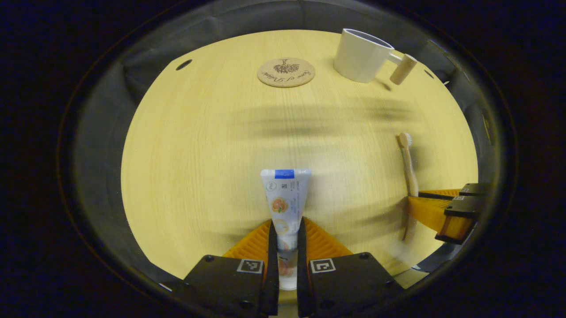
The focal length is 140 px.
Question: Quick one: depth of the coaster at [285, 72]?
A. 321 mm
B. 106 mm
C. 185 mm
D. 558 mm
Answer: C. 185 mm

Question: Which one is deeper in the image, pixel [330, 259] or pixel [380, 135]?
A. pixel [380, 135]
B. pixel [330, 259]
Answer: A. pixel [380, 135]

Question: I'd like to know the distance between pixel [165, 190] and the counter at [198, 145].
A. 215 mm
B. 105 mm
C. 51 mm
Answer: B. 105 mm

Question: which is deeper pixel [193, 84] or pixel [369, 167]
A. pixel [193, 84]
B. pixel [369, 167]
Answer: A. pixel [193, 84]

Question: Is the camera more than 100 mm away from the counter at [198, 145]?
A. Yes
B. No
Answer: A. Yes

Question: Of the two, pixel [258, 82] and pixel [402, 168], which one is farther back?
A. pixel [402, 168]
B. pixel [258, 82]
Answer: B. pixel [258, 82]

Question: Is pixel [165, 190] more distant from the camera than 70 mm?
A. Yes
B. No
Answer: A. Yes

Question: What is the true 3D distance from the coaster at [285, 72] to pixel [258, 82]?
A. 48 mm
B. 23 mm
Answer: A. 48 mm

